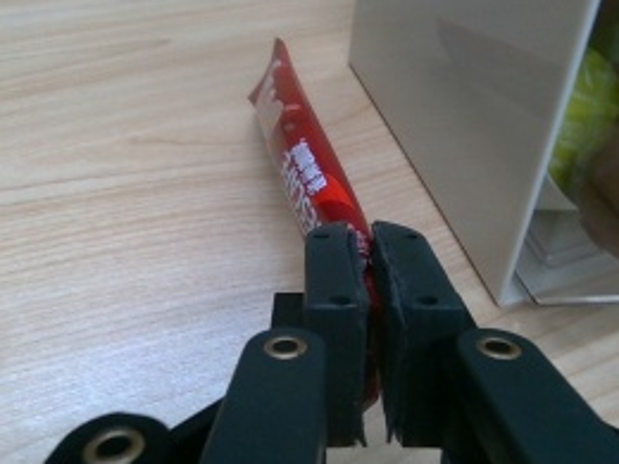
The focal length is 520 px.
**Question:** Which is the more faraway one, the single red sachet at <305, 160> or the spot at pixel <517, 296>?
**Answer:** spot at pixel <517, 296>

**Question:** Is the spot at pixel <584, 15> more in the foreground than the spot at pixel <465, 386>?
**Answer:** no

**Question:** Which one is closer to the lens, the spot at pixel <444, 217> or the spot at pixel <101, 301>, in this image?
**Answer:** spot at pixel <101, 301>

